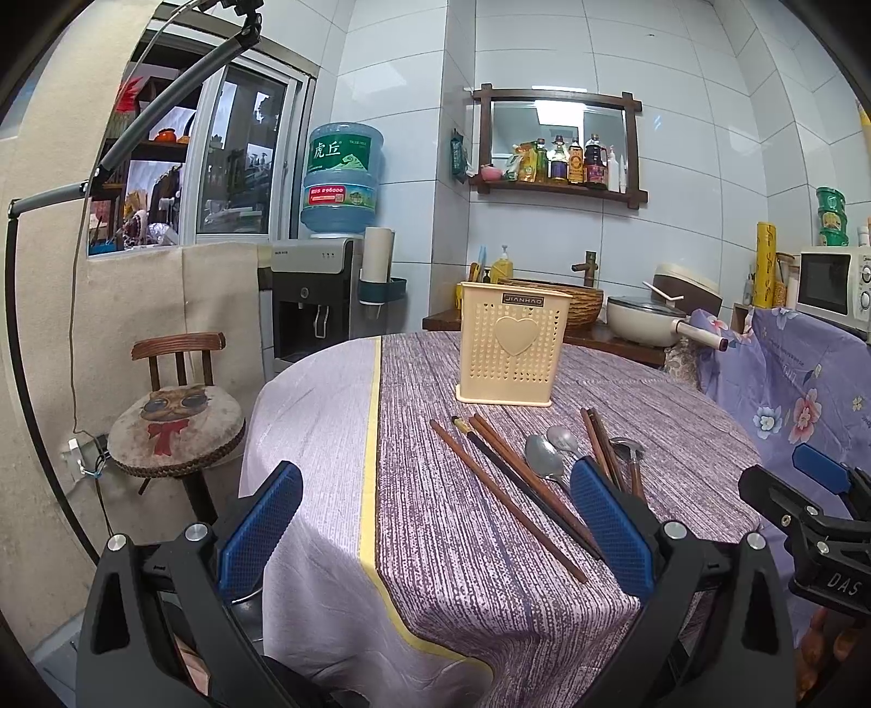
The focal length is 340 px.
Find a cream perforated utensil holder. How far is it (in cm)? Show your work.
Location: (512, 328)
Edge pixels: (461, 342), (561, 348)
Span in the image = sqrt((561 - 461)^2 + (348 - 342)^2) = 100 px
True span ≈ 13.2 cm
Depth = focal length * true span / span in the image = 340 * 13.2 / 100 = 44.9 cm
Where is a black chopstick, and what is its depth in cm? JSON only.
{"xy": [458, 421], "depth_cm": 37.6}
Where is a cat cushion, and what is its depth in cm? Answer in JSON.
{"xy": [173, 431], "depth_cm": 46.2}
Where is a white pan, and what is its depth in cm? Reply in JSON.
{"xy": [639, 321], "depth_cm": 85.0}
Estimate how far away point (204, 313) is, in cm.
80.5
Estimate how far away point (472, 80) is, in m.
1.158
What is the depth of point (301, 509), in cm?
22.4
